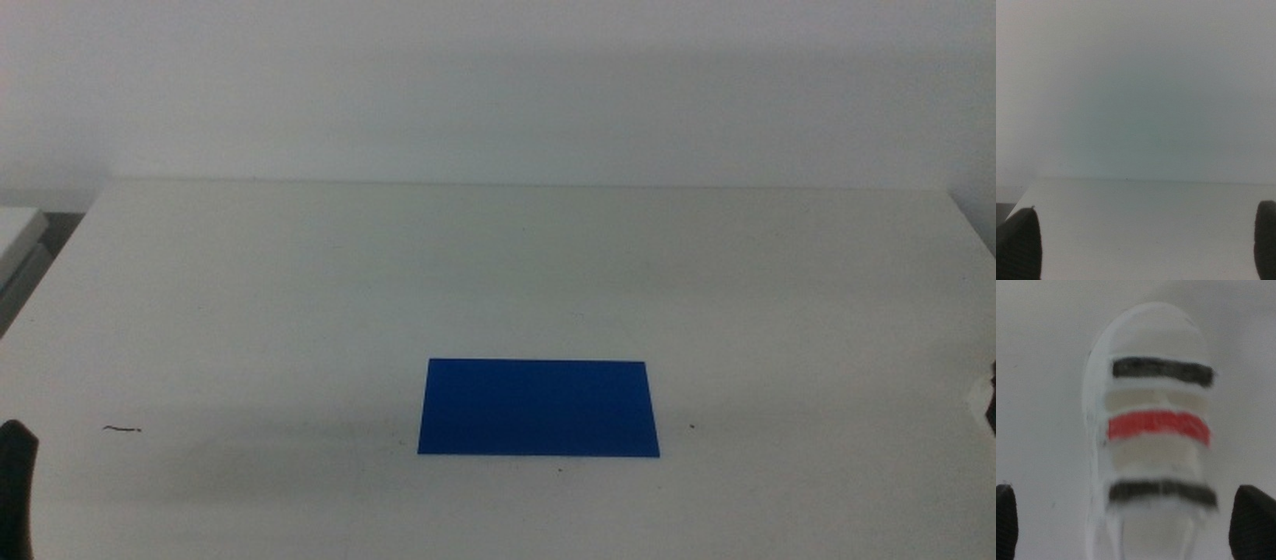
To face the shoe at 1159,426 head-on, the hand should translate 0.6 in to the right and 0.9 in up.
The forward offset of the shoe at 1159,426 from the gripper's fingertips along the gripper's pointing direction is 1.1 in.
